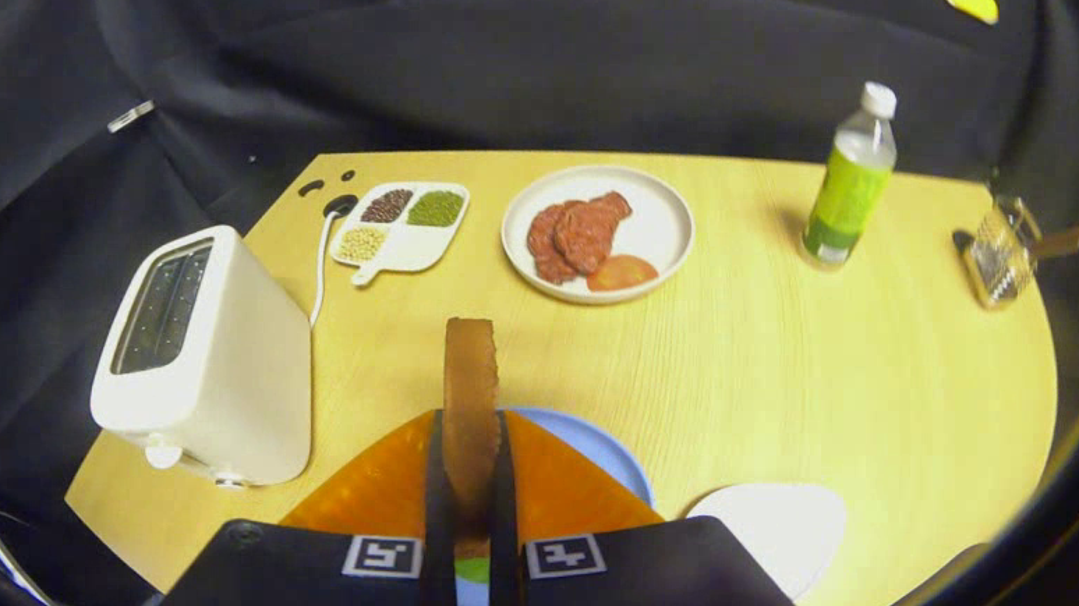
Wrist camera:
Question: Picture-wise, does getting the round white plate at (x=653, y=233) to the white toaster require moving it down or up?
Answer: down

Question: relative to the blue plate at (x=572, y=428), is the green-labelled bottle left or right in the picture?
Answer: right

Question: Is the white toaster sitting left or right of the white three-compartment tray at (x=411, y=251) in the photo?
Answer: left

Question: Relative to the green-labelled bottle at (x=863, y=156), how far left/right, up/down and forward/back is the round white plate at (x=653, y=233), using the camera's directions? I need it in mm.
Answer: left 129, down 70, forward 191

Question: Toward the white toaster in the image: is the white three-compartment tray at (x=411, y=251) moved up or down?
Answer: down

Question: Relative to where the white toaster is, is the round white plate at (x=653, y=233) closer to the lens or farther from it?
Answer: farther

